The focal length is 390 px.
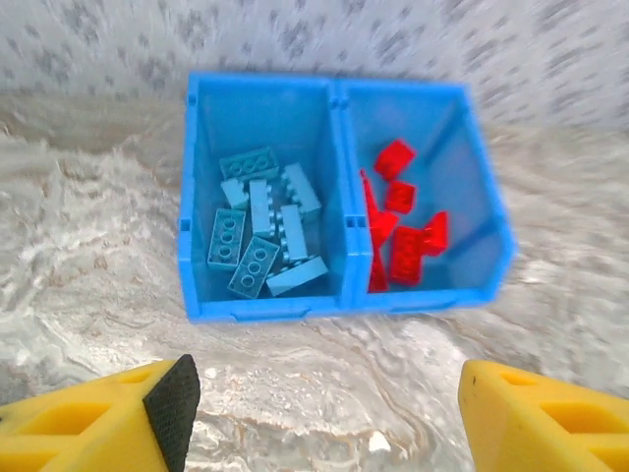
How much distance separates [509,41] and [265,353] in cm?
46.3

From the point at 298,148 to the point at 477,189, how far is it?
0.711ft

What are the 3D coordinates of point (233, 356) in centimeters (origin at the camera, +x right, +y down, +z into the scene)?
(-8.7, 12.2, 39.1)

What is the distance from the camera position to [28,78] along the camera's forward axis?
47.5cm

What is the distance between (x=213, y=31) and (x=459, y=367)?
18.21 inches

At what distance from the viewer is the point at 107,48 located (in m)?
0.444

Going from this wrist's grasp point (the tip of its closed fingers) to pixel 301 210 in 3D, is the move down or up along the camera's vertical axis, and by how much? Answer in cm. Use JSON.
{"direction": "up", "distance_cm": 6.4}

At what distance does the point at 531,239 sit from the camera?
50.1 centimetres

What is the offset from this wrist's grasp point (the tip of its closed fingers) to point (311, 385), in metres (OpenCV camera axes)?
(-0.010, 0.116, 0.298)

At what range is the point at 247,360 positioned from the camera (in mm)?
392

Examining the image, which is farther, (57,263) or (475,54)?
(475,54)

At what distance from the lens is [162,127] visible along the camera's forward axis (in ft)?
1.603

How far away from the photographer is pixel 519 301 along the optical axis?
1.516ft

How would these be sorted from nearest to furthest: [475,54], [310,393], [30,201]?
[310,393] → [30,201] → [475,54]

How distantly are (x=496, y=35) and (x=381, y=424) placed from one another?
45.8 centimetres

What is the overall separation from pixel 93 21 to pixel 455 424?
0.574m

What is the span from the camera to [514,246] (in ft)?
1.181

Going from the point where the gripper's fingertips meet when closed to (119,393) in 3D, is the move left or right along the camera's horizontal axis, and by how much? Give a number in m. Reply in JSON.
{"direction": "left", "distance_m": 0.039}

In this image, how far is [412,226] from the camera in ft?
1.556

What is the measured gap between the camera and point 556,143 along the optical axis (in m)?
0.578

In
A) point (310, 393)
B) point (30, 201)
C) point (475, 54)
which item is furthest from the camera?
point (475, 54)

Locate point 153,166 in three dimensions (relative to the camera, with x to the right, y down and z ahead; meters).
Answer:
(-0.200, -0.085, 0.464)

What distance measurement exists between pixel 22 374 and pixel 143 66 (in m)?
0.361

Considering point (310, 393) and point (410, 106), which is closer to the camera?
point (310, 393)

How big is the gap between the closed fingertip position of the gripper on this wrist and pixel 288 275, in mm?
306

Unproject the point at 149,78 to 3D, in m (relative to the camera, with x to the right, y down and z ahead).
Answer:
(-0.215, -0.201, 0.486)
